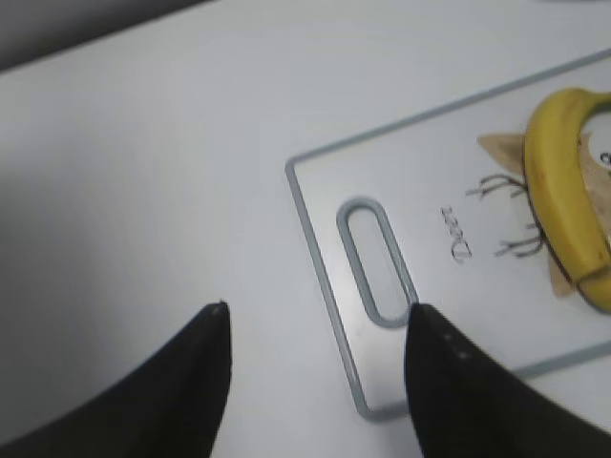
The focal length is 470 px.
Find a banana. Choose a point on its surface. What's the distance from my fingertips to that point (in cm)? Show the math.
Where the fingertips would meet: at (317, 339), depth ≈ 12.0 cm
Banana: at (560, 202), depth ≈ 32.2 cm
Forward = object depth − fingertip depth = 32.2 − 12.0 = 20.2 cm
Right of the fingertips ≈ 16.9 cm
Down from the fingertips ≈ -4.0 cm
Total distance = √(forward² + right² + down²) = √(20.2² + 16.9² + (-4.0)²) = 26.6 cm
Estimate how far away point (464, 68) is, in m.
0.406
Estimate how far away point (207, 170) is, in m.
0.414
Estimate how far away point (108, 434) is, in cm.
6.6
